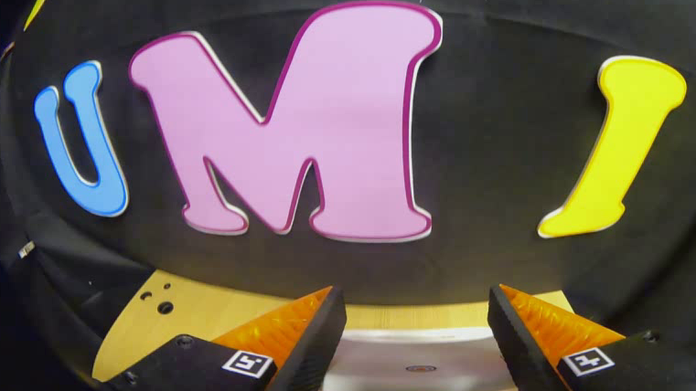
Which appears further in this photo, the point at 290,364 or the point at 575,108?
the point at 575,108

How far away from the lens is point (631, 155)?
235 mm

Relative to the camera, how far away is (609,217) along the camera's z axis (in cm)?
31.0

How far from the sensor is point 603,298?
45.7cm

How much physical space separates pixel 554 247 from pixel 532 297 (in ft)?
1.12

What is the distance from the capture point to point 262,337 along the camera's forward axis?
10.0 centimetres

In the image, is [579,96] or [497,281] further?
[497,281]

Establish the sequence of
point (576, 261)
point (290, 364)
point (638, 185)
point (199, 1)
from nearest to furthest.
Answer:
point (290, 364) → point (199, 1) → point (638, 185) → point (576, 261)

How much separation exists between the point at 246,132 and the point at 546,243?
43.2 centimetres

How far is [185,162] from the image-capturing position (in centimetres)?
32.5

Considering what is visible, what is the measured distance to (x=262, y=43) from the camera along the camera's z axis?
22.9cm

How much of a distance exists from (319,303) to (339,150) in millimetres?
189

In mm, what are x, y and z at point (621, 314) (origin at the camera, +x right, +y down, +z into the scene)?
(656, 387, 440)

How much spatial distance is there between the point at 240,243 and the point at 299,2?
0.37 m

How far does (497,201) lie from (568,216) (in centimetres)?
12.2

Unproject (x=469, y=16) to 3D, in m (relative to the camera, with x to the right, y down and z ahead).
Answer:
(0.095, -0.172, 0.190)

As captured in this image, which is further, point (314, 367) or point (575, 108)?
point (575, 108)

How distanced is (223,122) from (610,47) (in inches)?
16.34

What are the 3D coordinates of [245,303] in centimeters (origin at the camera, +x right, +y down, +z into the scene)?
(-26.8, 30.5, 65.8)

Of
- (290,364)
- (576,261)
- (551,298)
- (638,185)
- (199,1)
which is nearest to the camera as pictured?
(290,364)

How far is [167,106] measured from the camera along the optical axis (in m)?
0.28

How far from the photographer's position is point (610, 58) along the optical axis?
0.17 m

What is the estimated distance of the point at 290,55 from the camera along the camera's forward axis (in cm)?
23.3
